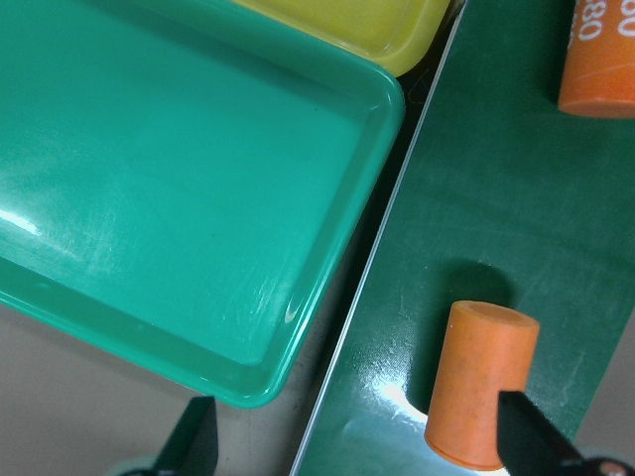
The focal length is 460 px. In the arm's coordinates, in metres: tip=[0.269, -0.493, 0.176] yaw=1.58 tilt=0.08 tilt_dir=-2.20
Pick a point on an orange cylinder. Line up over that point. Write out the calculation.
Orange cylinder: at (490, 337)
Going straight down, the gripper lands at: (352, 323)
Error right in the image ~ 0.070 m
Error up in the image ~ 0.000 m
Image right, in the arm's axes = (cos(yaw), sin(yaw)) = (cos(1.58), sin(1.58)) = (-0.009, 1.000)
Image up, in the arm's axes = (-sin(yaw), cos(yaw)) = (-1.000, -0.009)
Move = error right * image right + error up * image up = 0.070 * (-0.009, 1.000) + 0.000 * (-1.000, -0.009) = (-0.001, 0.070) m
New position = tip + move = (0.269, -0.493) + (-0.001, 0.070) = (0.268, -0.423) m
Length of the move = sqrt((-0.001)**2 + 0.070**2) = 0.070 m
Lined up already (within 0.02 m)? 0.070 >= 0.02, so no
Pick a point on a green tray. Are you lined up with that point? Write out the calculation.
Green tray: at (194, 149)
Going straight down, the gripper lands at: (352, 323)
Error right in the image ~ -0.110 m
Error up in the image ~ 0.112 m
Image right, in the arm's axes = (cos(yaw), sin(yaw)) = (cos(1.58), sin(1.58)) = (-0.009, 1.000)
Image up, in the arm's axes = (-sin(yaw), cos(yaw)) = (-1.000, -0.009)
Move = error right * image right + error up * image up = -0.110 * (-0.009, 1.000) + 0.112 * (-1.000, -0.009) = (-0.111, -0.111) m
New position = tip + move = (0.269, -0.493) + (-0.111, -0.111) = (0.158, -0.604) m
Length of the move = sqrt((-0.111)**2 + (-0.111)**2) = 0.157 m
Lined up (within 0.02 m)? 0.157 >= 0.02, so no
